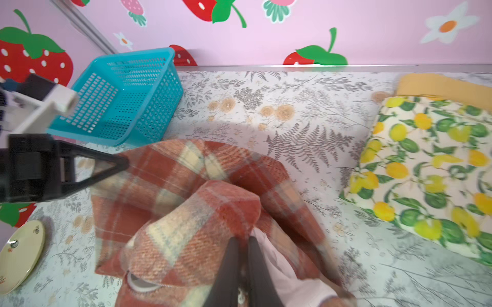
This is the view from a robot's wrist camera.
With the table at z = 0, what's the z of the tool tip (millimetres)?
~212 mm
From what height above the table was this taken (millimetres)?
~313 mm
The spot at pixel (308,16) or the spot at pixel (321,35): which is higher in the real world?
the spot at pixel (308,16)
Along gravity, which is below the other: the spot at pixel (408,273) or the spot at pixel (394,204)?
the spot at pixel (408,273)
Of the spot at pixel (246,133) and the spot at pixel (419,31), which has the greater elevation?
the spot at pixel (419,31)
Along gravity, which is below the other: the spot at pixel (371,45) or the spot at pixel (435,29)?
the spot at pixel (371,45)
